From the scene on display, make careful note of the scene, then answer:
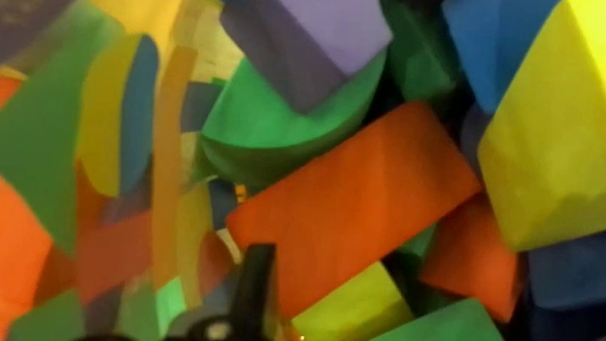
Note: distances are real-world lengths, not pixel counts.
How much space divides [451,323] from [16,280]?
148 mm

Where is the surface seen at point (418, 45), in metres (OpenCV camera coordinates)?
(0.035, -0.038, 0.188)

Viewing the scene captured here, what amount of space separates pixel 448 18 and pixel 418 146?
0.043 meters

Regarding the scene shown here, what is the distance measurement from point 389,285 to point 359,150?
4.6 cm

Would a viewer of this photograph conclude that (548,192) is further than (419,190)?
No

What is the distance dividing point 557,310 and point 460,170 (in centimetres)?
5.5

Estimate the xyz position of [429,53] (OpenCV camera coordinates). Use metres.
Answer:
(0.038, -0.035, 0.188)

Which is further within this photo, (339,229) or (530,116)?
(339,229)

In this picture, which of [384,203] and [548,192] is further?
[384,203]

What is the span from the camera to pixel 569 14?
128mm

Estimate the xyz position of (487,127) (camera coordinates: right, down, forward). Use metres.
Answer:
(0.053, -0.012, 0.178)

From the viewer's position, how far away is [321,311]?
20.3 cm

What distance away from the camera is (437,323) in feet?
0.655

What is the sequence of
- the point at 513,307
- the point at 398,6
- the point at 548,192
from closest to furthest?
the point at 548,192
the point at 398,6
the point at 513,307

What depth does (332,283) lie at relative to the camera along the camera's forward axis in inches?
7.50

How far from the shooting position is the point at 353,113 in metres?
0.187

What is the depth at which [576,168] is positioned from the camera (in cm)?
13.6

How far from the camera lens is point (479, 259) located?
0.203 metres

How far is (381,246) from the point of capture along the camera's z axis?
19.1cm

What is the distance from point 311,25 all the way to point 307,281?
0.250 feet

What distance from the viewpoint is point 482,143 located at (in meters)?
0.184

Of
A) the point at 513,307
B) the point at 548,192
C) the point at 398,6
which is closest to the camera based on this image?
the point at 548,192

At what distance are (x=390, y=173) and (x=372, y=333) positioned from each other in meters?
0.055
